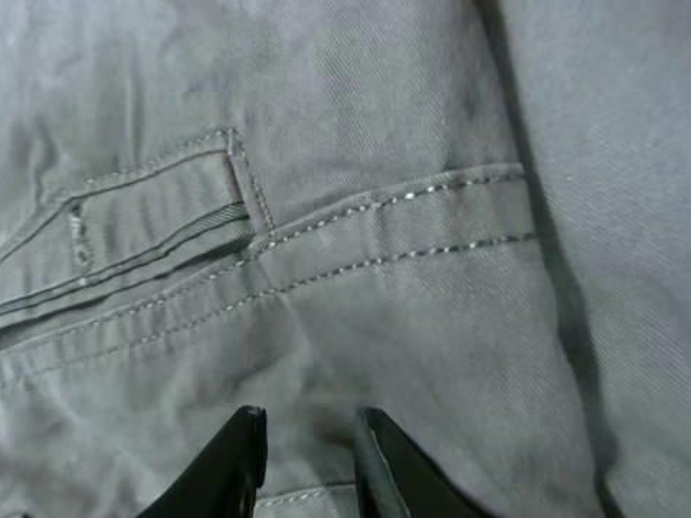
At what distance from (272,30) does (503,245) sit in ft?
0.271

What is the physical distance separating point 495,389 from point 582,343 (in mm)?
21

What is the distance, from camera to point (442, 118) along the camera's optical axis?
0.105 m

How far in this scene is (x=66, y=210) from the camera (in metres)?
0.153

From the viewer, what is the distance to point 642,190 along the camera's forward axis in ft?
0.315

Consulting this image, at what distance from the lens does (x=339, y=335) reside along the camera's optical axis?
115mm

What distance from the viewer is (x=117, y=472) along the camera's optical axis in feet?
0.486

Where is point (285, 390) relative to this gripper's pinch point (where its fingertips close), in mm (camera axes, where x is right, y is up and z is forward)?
(-8, 0, 28)

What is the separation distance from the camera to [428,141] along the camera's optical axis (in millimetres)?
105

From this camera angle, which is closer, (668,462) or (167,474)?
(668,462)

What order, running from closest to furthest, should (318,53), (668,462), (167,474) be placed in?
(668,462) < (318,53) < (167,474)

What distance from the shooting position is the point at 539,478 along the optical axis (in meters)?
0.099

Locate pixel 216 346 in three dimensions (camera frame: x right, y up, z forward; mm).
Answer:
(-36, -24, 128)

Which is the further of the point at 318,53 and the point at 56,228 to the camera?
the point at 56,228

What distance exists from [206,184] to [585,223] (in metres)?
0.096

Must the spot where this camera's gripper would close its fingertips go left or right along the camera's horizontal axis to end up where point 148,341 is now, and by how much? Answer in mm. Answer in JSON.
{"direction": "left", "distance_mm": 51}

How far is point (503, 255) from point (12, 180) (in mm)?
176

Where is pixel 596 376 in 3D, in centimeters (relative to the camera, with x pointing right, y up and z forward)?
(5.2, -2.4, 10.1)

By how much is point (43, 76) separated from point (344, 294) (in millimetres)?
142

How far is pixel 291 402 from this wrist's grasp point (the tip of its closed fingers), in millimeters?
28

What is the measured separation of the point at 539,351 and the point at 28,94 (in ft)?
0.621

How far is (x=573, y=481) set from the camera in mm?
100

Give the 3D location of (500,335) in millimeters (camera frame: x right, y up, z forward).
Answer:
(32, -16, 101)

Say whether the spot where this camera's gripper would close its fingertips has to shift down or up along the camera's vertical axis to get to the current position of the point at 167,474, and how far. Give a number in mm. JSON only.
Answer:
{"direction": "down", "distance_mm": 32}

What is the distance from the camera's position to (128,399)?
0.456 ft

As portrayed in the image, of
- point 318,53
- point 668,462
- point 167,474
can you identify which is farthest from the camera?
point 167,474
